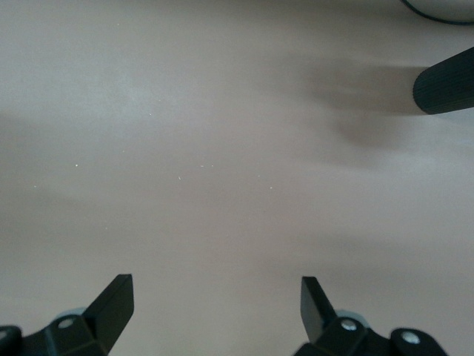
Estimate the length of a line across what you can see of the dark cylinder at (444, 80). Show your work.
Real span ≈ 8.7 cm
Edge pixels: (441, 62), (450, 110)
Apparent span = √((450 - 441)² + (110 - 62)²) = 49 px
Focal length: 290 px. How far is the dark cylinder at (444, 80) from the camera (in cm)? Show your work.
Distance = focal length × real span / apparent span = 290 × 8.7 / 49 = 51.5 cm
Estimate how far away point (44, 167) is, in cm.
61.0
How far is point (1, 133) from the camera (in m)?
0.605
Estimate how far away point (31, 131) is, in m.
0.604
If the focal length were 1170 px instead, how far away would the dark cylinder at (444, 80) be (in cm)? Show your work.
Distance = focal length × real span / apparent span = 1170 × 8.7 / 49 = 207.7 cm
